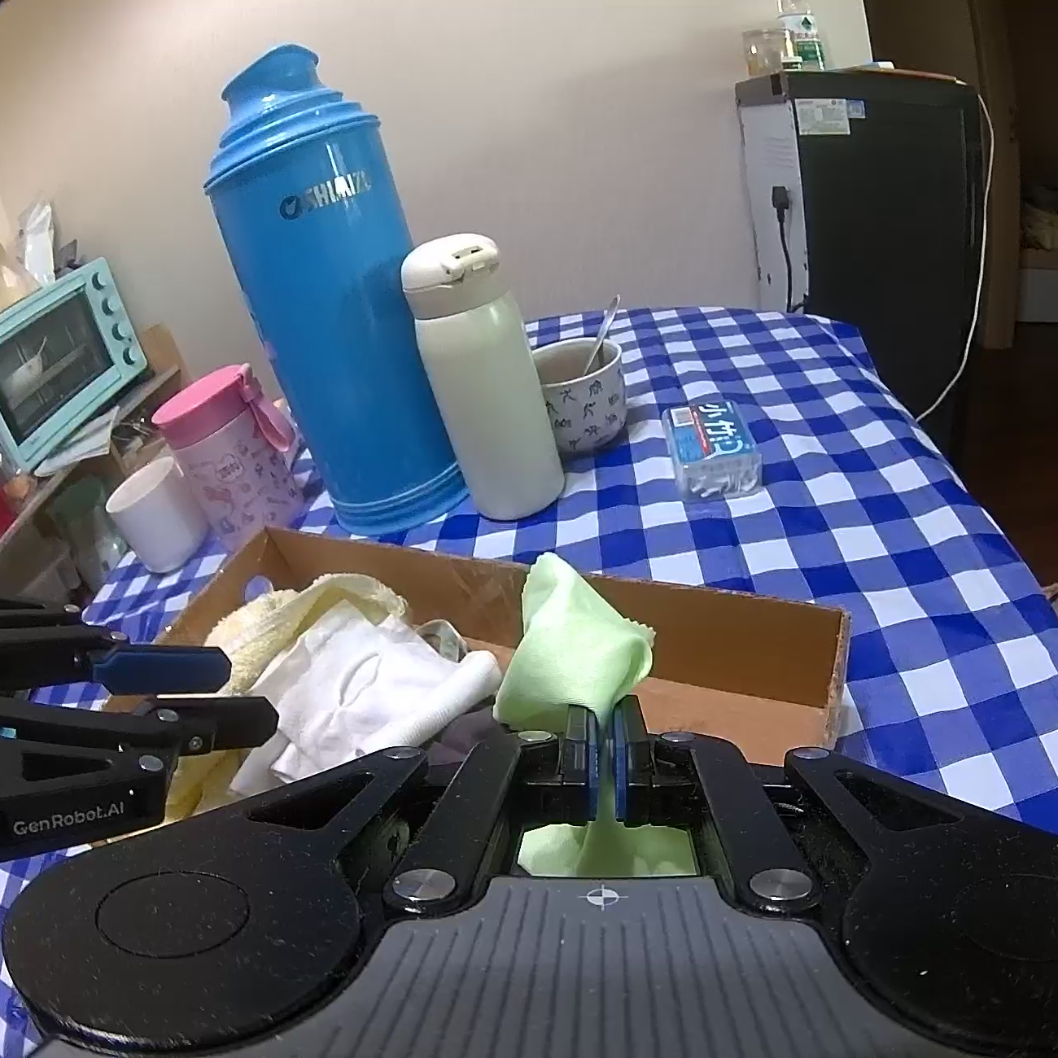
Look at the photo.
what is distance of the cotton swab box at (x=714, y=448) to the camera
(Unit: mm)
Somewhere near 378 millimeters.
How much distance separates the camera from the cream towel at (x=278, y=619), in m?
Close to 0.240 meters.
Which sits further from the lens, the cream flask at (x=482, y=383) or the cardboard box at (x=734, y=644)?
Farther: the cream flask
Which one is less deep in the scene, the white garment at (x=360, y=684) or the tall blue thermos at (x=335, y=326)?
That would be the white garment.
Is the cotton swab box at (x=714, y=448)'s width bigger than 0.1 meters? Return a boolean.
false
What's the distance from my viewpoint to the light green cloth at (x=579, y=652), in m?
Roughly 0.138 meters from the viewpoint.
